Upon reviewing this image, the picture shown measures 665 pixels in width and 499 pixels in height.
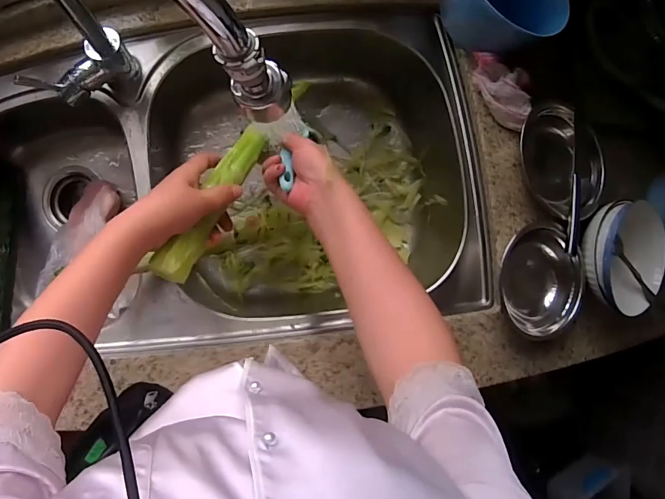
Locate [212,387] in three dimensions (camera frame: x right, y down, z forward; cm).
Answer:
(-9.7, 11.6, 36.7)

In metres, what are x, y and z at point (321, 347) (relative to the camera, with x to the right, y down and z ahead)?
(-0.012, 0.120, 0.566)

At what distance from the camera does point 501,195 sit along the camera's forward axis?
607 mm

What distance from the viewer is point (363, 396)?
578 millimetres

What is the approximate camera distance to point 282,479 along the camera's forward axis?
0.24 m

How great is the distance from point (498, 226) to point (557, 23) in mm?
279

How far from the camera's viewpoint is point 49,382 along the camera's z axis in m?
0.32

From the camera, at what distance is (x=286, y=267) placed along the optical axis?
0.75 metres

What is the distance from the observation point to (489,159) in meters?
0.60

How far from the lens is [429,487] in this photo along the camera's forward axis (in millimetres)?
246

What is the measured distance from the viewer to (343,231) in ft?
1.49

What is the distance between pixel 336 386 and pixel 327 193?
24.8 centimetres

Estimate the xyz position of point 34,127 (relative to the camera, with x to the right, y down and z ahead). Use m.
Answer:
(-0.517, -0.231, 0.686)

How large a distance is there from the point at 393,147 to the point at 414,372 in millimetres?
481

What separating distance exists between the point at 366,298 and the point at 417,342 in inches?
2.60

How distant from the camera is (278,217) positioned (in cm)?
65.0
